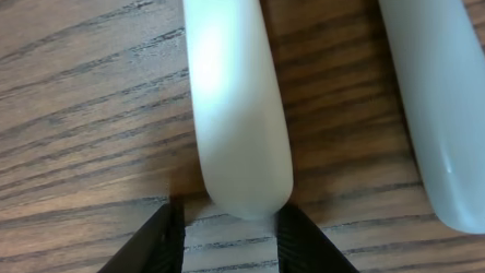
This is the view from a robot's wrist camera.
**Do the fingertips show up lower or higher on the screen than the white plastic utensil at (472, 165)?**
Lower.

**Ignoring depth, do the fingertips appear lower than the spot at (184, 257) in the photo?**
No.

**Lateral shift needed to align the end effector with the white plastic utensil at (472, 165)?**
Right 5.7 cm.

